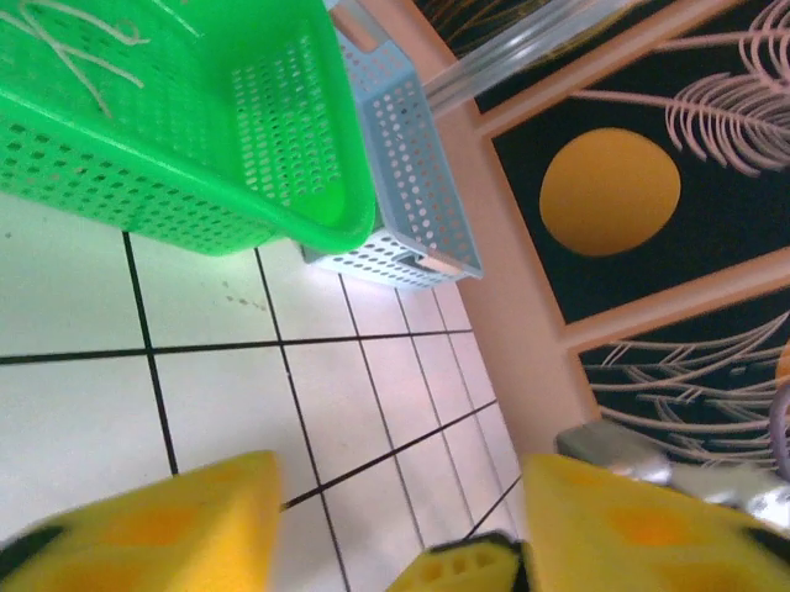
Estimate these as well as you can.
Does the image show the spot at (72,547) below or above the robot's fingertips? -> below
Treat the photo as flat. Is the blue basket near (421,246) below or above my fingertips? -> above
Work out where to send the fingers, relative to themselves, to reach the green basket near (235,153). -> 0.117 m to the left; 0.010 m up; 0.291 m forward
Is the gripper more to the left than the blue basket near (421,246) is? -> yes
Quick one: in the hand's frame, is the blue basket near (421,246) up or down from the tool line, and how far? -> 0.065 m down
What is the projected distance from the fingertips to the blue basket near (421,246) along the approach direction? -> 0.304 m
